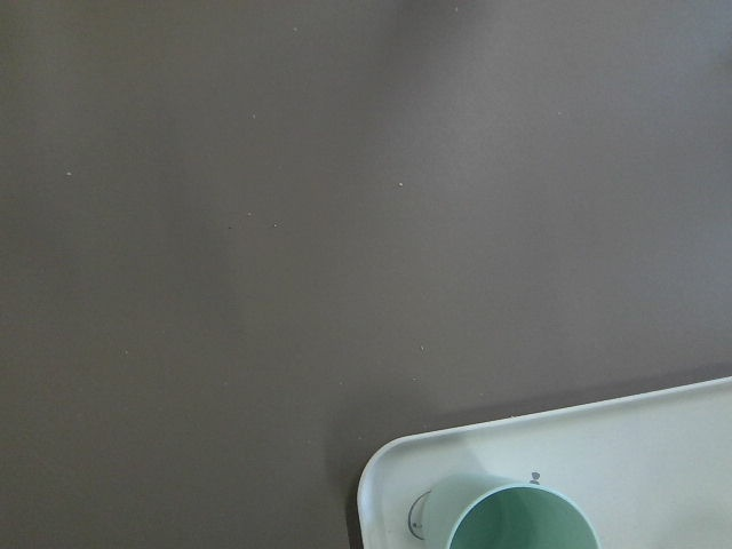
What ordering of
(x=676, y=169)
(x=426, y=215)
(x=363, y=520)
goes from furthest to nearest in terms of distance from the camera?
(x=676, y=169)
(x=426, y=215)
(x=363, y=520)

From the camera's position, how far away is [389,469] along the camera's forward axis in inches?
12.60

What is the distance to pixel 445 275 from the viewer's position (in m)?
0.348

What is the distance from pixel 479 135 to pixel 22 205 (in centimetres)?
29.3

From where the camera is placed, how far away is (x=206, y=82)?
34.4 cm

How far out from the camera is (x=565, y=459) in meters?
0.338

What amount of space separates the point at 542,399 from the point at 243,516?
198 mm

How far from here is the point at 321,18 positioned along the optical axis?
36.4cm

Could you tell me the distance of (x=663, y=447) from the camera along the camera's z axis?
349mm

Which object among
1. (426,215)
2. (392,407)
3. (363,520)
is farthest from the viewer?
(426,215)

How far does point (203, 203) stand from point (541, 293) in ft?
0.746

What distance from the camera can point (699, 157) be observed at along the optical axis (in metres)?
0.392

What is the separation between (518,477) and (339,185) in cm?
21.7

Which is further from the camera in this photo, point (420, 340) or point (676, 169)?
point (676, 169)

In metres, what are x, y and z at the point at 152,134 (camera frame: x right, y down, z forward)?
(-0.134, -0.090, 0.334)

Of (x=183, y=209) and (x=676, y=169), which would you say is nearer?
(x=183, y=209)

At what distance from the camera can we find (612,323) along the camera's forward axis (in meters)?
0.360

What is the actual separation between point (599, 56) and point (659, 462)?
28.9 cm

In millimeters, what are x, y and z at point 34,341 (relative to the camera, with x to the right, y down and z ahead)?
(-191, 37, 305)

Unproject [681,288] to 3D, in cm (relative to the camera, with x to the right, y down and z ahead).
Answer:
(22.0, 0.8, 37.2)

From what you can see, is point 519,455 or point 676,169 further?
point 676,169

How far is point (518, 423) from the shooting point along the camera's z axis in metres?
0.337

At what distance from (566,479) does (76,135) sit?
0.374 metres
